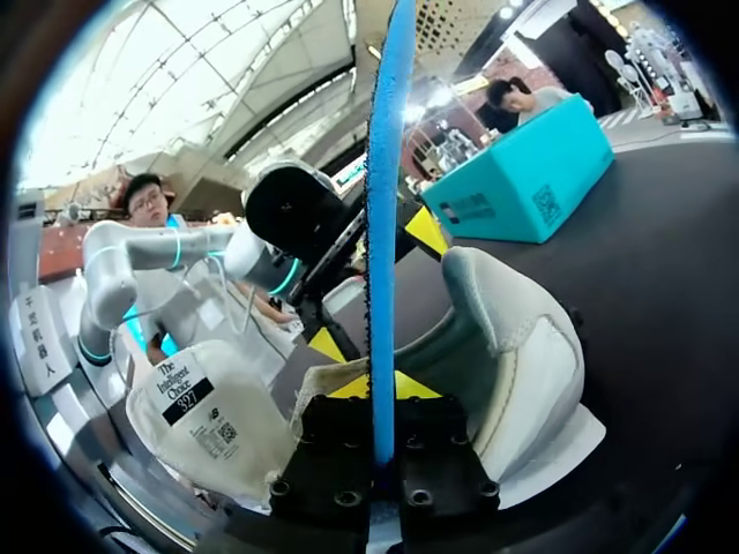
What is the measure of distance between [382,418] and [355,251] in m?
0.17

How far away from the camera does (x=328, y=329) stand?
0.540 feet

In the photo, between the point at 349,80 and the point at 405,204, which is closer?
the point at 405,204

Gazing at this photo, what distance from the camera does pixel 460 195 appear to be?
0.40m

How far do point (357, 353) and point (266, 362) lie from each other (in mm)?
832

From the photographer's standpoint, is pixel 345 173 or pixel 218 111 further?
pixel 345 173

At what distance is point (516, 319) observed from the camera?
3.21 inches

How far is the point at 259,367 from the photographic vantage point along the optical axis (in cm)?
78.2

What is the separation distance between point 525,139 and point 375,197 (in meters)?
0.31

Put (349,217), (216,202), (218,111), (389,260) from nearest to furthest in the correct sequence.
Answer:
(389,260) → (349,217) → (218,111) → (216,202)

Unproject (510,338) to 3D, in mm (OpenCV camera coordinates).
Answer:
(46, 20, 79)

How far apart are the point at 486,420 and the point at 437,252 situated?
0.340ft

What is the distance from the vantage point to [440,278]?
44.3 cm

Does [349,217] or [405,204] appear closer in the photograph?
[405,204]

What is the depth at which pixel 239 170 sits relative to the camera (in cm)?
505.0

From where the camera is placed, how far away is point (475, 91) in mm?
4346

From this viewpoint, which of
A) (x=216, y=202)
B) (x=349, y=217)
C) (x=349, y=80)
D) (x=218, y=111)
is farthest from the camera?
(x=216, y=202)

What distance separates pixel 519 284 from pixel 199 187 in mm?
6726

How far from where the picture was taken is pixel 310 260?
215 millimetres

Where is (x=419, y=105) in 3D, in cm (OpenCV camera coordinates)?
(91.3, -478.9, 519.9)

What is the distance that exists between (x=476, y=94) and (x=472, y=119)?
0.76m

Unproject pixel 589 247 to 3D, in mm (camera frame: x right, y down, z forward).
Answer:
(220, -39, 192)

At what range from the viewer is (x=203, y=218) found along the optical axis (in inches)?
190.06
